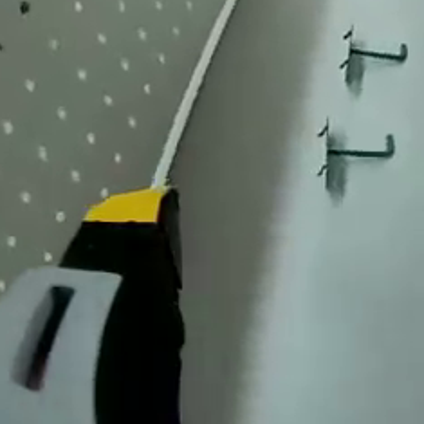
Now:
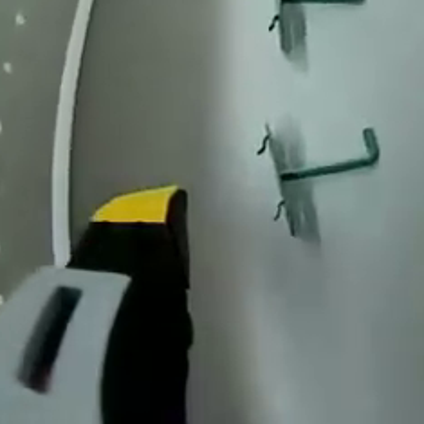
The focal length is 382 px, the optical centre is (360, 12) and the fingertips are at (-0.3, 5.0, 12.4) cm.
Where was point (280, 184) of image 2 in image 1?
[327, 155]
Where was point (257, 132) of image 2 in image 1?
[320, 125]
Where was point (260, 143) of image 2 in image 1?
[321, 129]
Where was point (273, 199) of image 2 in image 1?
[320, 162]
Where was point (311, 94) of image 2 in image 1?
[359, 109]
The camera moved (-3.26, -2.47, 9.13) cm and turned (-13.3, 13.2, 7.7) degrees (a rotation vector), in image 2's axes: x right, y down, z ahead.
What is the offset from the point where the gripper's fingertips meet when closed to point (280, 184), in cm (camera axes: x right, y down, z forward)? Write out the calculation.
In image 1: (327, 155)
Lens distortion: large, but it has little effect on this depth
With the camera's turn undone = (327, 155) rotated by (13.3, -13.2, -7.7) degrees = (253, 73)
Parallax in y = 73 − 184 = -111 px
Pixels from centre = 73 − 12 = 61 px
Depth = (focal length × move down − pixels from centre × move ahead) ÷ parallax = (382 × (-2.47) − 61 × 9.13) ÷ (-111) = (-943.54 − 556.93) ÷ (-111) = -1500.47 ÷ (-111) = 13.5 cm
Right of the camera ≈ -3.1 cm
Down from the camera ≈ 6.6 cm
From the fingertips = (right, down, depth) − fingertips = (-3.1, 6.6, 13.5) − (-0.3, 5.0, 12.4) = (-2.8, 1.6, 1.1) cm
If I closed now, would that point be between the fingertips? maybe
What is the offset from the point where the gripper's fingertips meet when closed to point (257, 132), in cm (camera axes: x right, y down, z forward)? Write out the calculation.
In image 1: (320, 125)
Lens distortion: large, but it has little effect on this depth
With the camera's turn undone = (320, 125) rotated by (13.3, -13.2, -7.7) degrees = (241, 46)
Parallax in y = 46 − 132 = -86 px
Pixels from centre = 46 − 12 = 34 px
Depth = (focal length × move down − pixels from centre × move ahead) ÷ parallax = (382 × (-2.47) − 34 × 9.13) ÷ (-86) = (-943.54 − 310.42) ÷ (-86) = -1253.96 ÷ (-86) = 14.6 cm
Right of the camera ≈ -4.2 cm
Down from the camera ≈ 4.8 cm
From the fingertips = (right, down, depth) − fingertips = (-4.2, 4.8, 14.6) − (-0.3, 5.0, 12.4) = (-3.9, -0.2, 2.2) cm
If I closed now, would that point be between the fingertips? no
